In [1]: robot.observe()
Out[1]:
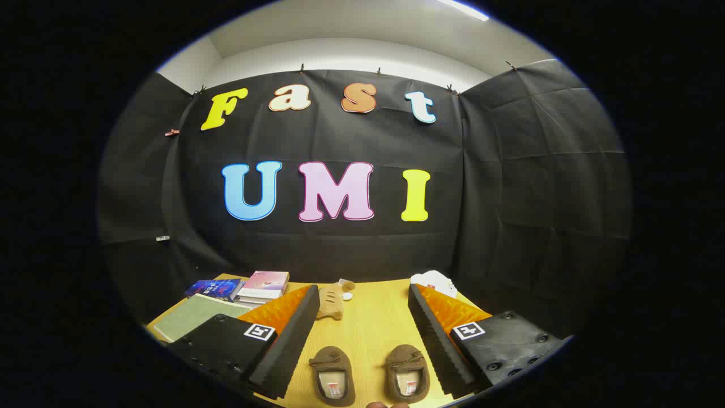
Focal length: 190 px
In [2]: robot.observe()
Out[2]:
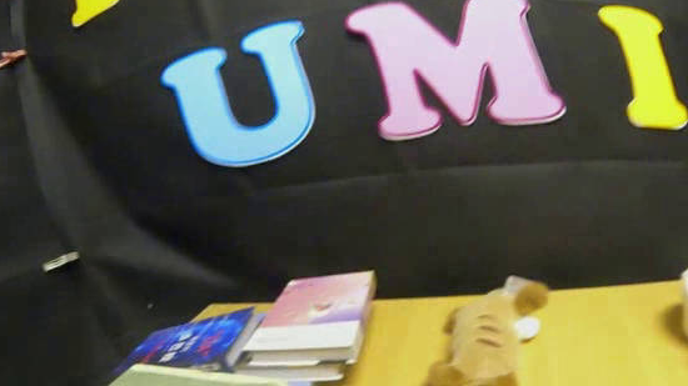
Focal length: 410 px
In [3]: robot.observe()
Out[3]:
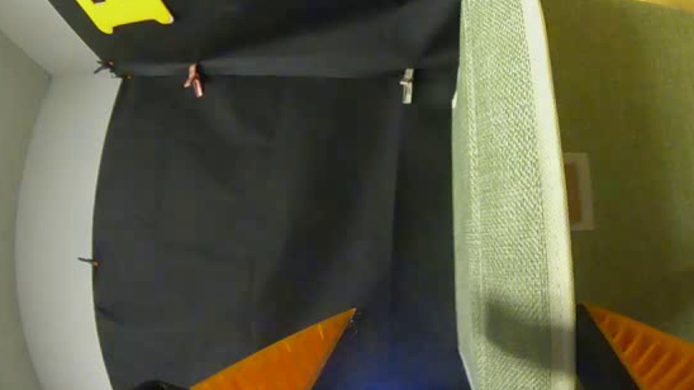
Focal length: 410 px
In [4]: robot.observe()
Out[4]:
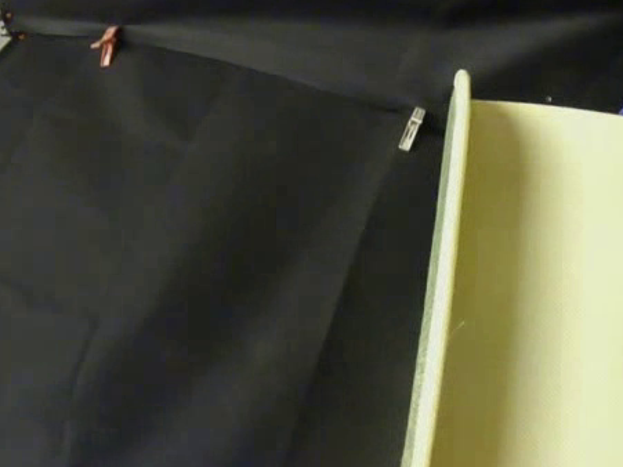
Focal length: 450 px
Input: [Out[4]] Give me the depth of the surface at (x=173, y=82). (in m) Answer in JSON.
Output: {"answer_m": 0.878}
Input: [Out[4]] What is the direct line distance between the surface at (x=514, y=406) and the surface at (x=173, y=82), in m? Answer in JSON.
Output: {"answer_m": 0.940}
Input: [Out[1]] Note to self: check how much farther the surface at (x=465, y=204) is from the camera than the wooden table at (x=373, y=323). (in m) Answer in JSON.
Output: {"answer_m": 0.518}
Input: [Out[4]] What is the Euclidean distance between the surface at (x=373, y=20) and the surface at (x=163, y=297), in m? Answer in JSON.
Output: {"answer_m": 0.689}
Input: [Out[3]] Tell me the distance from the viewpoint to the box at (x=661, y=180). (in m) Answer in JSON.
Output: {"answer_m": 0.156}
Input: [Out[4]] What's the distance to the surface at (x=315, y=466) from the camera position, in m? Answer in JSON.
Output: {"answer_m": 0.703}
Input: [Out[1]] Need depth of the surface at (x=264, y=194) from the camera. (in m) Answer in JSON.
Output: {"answer_m": 0.799}
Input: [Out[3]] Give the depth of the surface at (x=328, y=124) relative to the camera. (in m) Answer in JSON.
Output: {"answer_m": 1.178}
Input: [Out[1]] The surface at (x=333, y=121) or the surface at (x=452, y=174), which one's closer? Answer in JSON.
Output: {"answer": "surface at (x=333, y=121)"}
